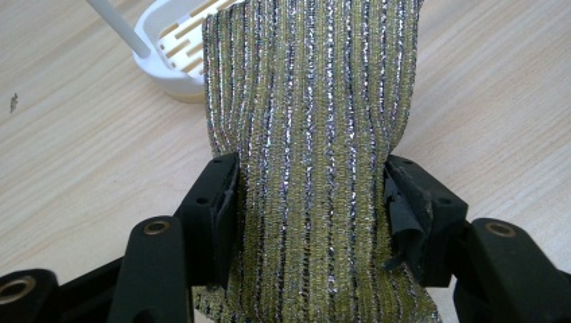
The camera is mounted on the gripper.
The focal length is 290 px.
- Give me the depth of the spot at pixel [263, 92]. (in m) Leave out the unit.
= 0.098
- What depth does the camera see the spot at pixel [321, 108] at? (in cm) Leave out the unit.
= 9.3
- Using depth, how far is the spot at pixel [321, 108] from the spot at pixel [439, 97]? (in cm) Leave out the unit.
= 9.6
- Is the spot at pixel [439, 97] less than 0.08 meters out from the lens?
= No
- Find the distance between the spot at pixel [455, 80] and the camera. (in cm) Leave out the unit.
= 15.6
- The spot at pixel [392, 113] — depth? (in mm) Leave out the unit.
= 95
